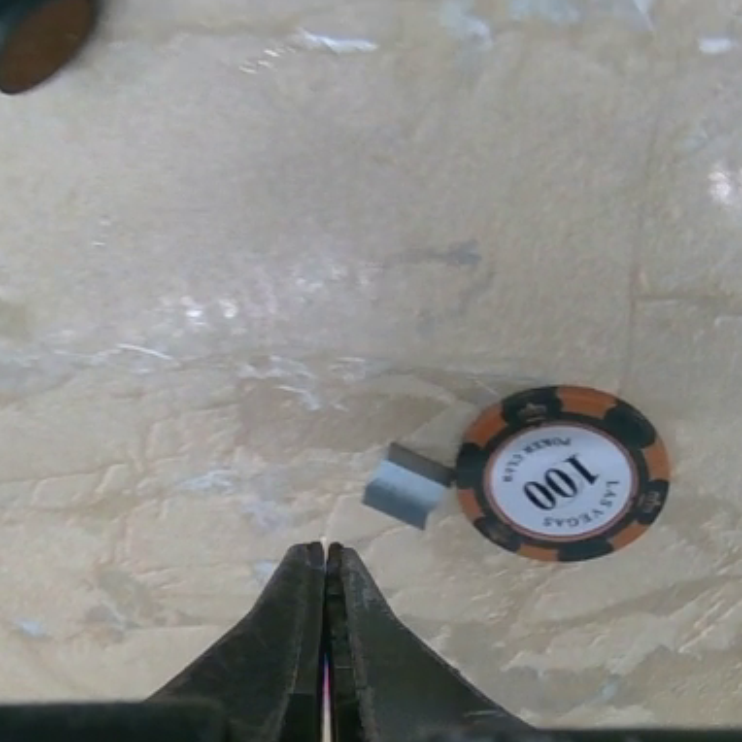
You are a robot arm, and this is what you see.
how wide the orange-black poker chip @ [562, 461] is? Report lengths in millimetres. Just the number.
39

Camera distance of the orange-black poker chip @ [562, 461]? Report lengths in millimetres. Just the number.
158

